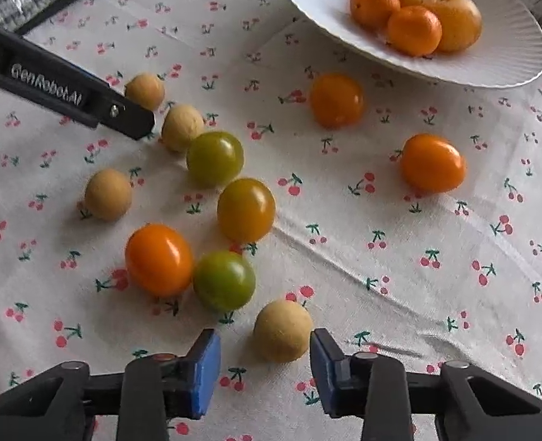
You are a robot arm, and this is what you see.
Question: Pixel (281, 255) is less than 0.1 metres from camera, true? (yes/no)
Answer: No.

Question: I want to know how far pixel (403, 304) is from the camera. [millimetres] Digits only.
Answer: 193

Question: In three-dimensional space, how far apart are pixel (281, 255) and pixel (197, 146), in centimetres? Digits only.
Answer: 7.2

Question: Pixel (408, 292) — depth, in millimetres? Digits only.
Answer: 197

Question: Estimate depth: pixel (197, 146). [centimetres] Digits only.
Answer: 21.3

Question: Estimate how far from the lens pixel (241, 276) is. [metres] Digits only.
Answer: 0.180

